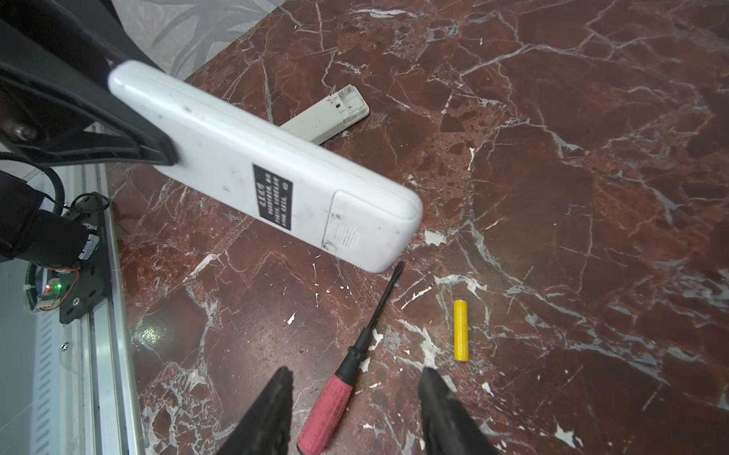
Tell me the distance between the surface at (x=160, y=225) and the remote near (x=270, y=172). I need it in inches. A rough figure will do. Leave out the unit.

14

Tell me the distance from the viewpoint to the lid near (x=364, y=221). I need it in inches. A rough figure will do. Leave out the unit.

4

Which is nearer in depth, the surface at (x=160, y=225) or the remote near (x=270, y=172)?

remote near (x=270, y=172)

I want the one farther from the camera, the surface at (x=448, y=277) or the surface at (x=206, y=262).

surface at (x=206, y=262)

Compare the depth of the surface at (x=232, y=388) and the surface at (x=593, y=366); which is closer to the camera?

surface at (x=593, y=366)

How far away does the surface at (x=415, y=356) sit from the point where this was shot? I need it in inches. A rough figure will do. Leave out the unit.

9

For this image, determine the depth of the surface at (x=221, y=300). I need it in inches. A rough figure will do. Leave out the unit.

12

